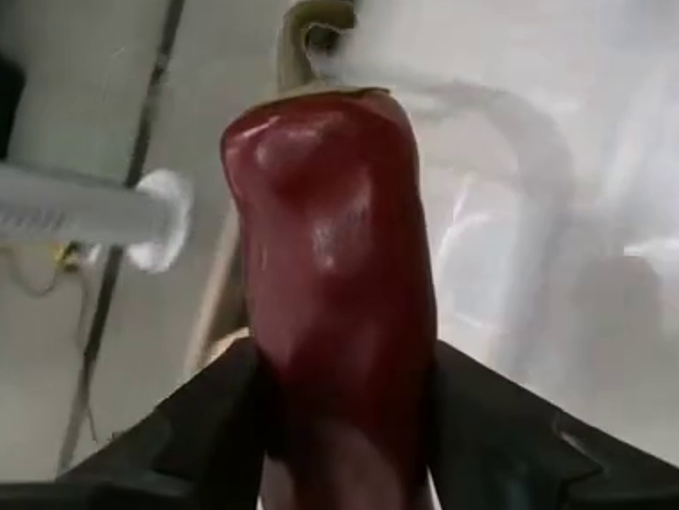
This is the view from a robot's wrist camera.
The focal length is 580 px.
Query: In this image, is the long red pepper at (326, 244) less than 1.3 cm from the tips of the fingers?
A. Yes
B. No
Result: B.
